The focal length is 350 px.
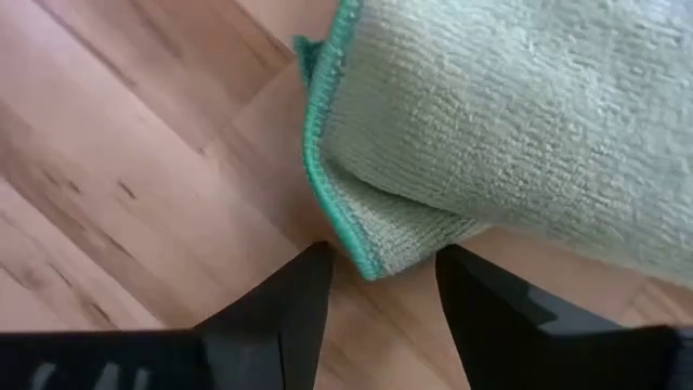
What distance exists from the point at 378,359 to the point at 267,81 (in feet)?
0.308

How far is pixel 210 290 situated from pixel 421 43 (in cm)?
9.0

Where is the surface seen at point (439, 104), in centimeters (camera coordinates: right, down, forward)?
(1.9, -2.0, 7.5)

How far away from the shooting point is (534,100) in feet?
0.239

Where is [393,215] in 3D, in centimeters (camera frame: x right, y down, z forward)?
(1.1, 0.5, 9.3)

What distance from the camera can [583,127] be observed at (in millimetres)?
72

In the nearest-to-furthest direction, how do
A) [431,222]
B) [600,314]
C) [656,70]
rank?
[656,70]
[431,222]
[600,314]

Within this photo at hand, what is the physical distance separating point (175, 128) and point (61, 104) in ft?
0.114

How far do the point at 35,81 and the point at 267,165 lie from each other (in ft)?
0.244

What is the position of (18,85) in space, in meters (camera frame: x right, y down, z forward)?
(-0.101, -0.034, 0.105)

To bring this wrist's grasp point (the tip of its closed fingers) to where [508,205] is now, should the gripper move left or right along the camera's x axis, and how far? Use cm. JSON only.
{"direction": "right", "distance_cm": 2.5}

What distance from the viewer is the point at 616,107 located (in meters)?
0.072

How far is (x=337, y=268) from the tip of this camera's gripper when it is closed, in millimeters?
16

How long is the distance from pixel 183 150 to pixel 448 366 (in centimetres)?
10.7

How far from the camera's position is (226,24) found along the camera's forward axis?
111mm

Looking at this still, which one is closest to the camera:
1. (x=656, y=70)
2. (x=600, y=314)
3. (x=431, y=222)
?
(x=656, y=70)

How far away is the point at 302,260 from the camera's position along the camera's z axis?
0.090 metres

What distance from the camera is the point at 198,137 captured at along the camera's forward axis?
0.109 m

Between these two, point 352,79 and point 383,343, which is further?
point 383,343

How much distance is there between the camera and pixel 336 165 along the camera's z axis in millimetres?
91

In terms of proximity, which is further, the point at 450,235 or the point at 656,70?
the point at 450,235

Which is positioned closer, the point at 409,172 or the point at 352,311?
the point at 409,172

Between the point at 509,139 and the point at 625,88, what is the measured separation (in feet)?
0.083

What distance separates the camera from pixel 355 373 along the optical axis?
0.356 feet

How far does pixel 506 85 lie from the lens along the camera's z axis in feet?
0.240

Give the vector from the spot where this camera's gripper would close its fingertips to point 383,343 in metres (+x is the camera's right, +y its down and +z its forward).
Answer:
(-0.001, 0.028, 0.001)

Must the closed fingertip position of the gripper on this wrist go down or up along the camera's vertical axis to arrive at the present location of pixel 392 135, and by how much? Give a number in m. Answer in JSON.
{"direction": "up", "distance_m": 0.032}
